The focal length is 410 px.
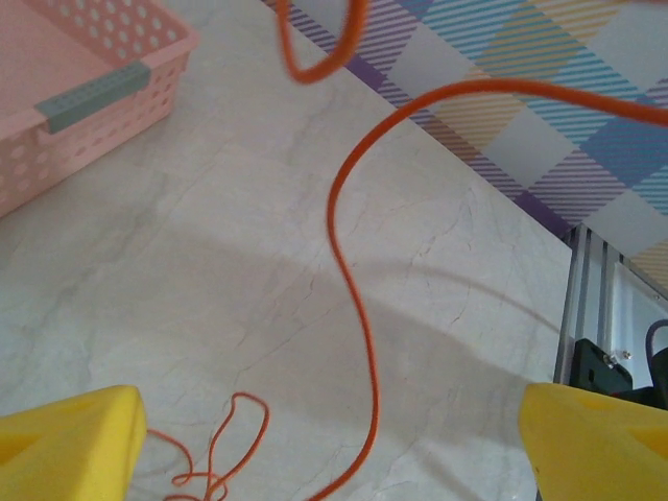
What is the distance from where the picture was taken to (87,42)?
35.8 cm

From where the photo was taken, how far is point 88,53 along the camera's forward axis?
1.181 ft

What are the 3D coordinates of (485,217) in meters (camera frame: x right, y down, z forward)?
(0.190, -0.041, 0.493)

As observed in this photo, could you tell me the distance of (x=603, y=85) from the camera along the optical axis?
47.8cm

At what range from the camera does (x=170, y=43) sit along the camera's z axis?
324 mm

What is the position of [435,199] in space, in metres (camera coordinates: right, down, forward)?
(0.123, -0.060, 0.469)

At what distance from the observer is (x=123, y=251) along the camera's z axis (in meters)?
0.287

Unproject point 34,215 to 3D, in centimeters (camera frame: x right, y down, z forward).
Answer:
(-19.8, -2.5, 27.3)

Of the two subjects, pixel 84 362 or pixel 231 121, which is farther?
pixel 231 121

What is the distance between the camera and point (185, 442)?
243 mm

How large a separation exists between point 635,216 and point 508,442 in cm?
39.4

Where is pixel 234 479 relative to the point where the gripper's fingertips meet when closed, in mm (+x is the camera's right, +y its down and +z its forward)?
(-57, 101, 150)

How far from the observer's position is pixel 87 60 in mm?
356

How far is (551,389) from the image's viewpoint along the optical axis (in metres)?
0.084

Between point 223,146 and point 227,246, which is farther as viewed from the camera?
point 223,146

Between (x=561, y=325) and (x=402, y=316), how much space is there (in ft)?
0.692

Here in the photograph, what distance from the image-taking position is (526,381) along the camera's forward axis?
1.255 ft

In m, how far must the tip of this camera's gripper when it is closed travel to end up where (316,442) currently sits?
0.204

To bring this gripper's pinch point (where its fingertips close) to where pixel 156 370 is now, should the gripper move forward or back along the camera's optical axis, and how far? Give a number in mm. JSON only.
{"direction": "forward", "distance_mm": 164}

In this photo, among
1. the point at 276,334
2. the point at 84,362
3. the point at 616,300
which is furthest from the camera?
the point at 616,300

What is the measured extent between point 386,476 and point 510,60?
0.493 m

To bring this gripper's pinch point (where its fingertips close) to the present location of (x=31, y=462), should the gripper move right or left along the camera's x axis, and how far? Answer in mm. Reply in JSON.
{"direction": "left", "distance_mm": 46}

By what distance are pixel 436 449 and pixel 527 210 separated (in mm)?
430

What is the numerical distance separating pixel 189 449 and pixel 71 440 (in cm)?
19.7

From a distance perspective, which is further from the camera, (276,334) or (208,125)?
(208,125)

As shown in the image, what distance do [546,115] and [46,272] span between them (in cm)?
56.6

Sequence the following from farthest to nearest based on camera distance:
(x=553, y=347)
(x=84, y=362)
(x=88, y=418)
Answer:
1. (x=553, y=347)
2. (x=84, y=362)
3. (x=88, y=418)
